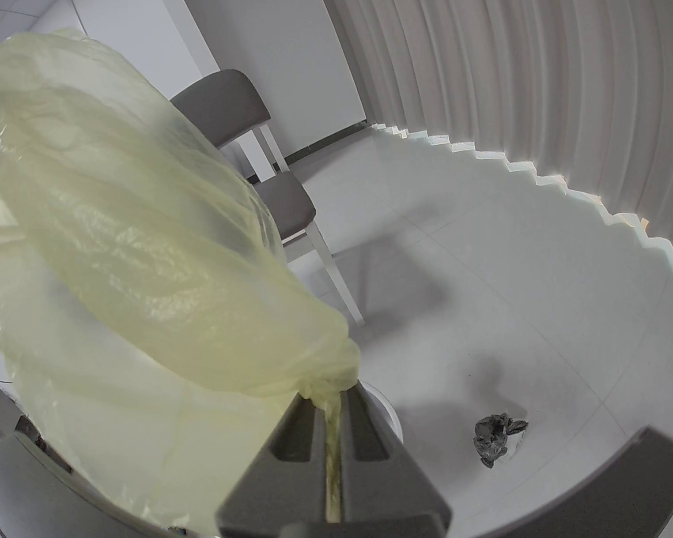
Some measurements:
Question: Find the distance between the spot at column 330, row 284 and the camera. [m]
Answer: 0.888 m.

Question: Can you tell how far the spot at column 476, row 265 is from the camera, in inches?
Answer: 27.8 in.

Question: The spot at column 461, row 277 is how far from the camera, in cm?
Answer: 70.2 cm.

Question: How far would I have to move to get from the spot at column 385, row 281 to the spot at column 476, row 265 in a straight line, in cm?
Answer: 32.0 cm.

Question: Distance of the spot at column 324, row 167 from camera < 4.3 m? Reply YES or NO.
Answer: YES.

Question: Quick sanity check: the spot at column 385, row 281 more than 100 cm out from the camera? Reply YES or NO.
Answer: NO.

